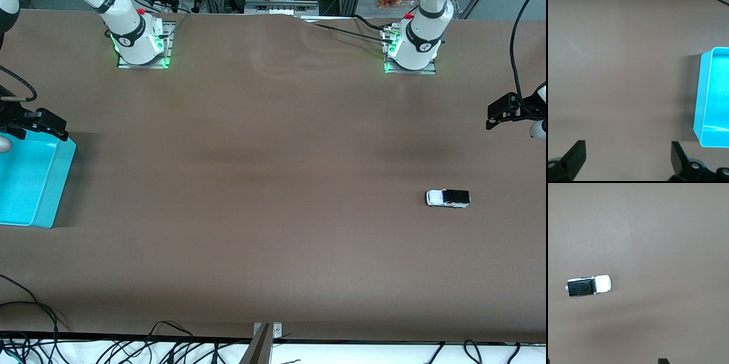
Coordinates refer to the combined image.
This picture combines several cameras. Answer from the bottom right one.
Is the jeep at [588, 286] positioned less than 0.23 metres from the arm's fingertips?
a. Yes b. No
b
